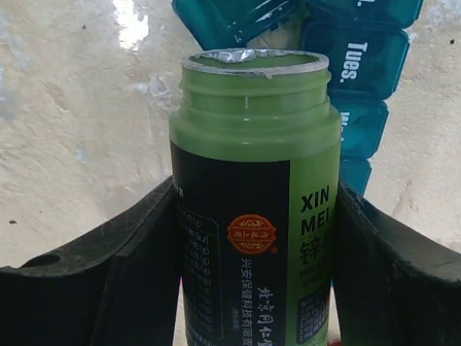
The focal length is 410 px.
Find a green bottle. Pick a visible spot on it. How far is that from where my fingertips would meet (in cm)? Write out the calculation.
Where the fingertips would meet: at (257, 183), depth ≈ 14.9 cm
Green bottle: at (254, 128), depth ≈ 9.5 cm
Ahead = object depth − fingertip depth = 9.5 − 14.9 = -5.4 cm
Right of the fingertips ≈ 0.0 cm
Down from the fingertips ≈ -1.9 cm
Distance = √(ahead² + right² + down²) = √((-5.4)² + 0.0² + (-1.9)²) = 5.7 cm
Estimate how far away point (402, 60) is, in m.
0.151
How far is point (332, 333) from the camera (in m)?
0.282
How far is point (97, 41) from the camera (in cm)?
16.4
